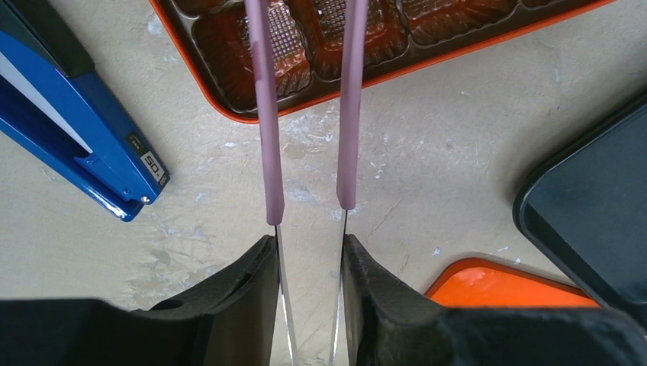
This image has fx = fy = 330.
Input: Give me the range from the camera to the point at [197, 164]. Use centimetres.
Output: 23.0cm
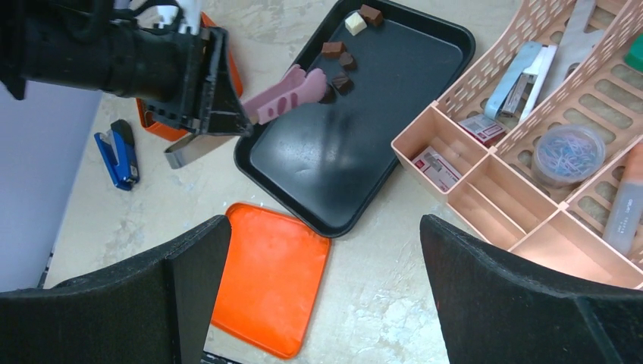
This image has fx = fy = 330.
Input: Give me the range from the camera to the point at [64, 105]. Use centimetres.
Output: 72.4cm
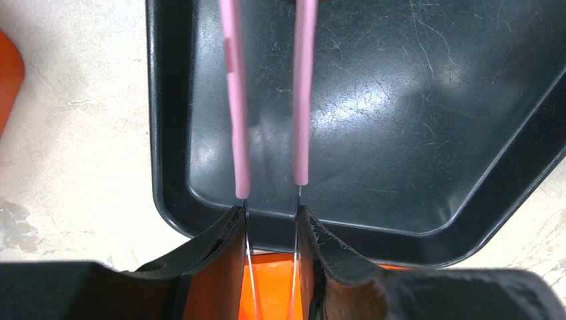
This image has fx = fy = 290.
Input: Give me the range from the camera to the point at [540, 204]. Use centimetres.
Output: 22.6cm
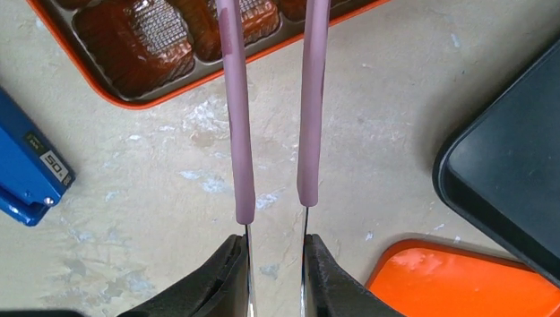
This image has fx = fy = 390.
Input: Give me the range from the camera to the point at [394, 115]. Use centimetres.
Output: 24.6cm
